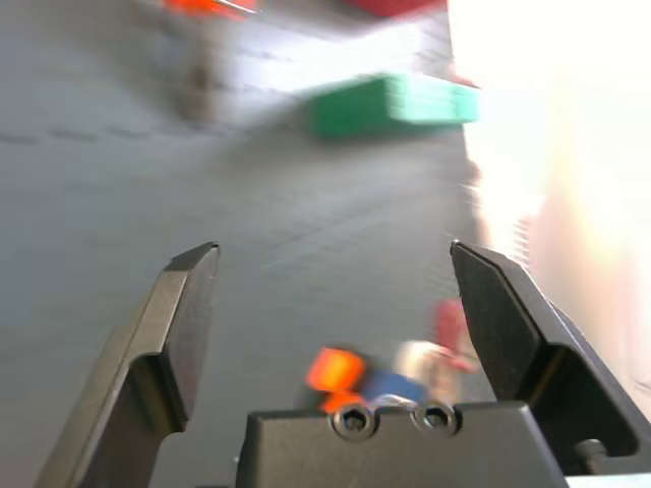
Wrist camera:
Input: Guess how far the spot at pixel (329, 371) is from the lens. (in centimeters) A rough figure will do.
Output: About 36 centimeters from the camera.
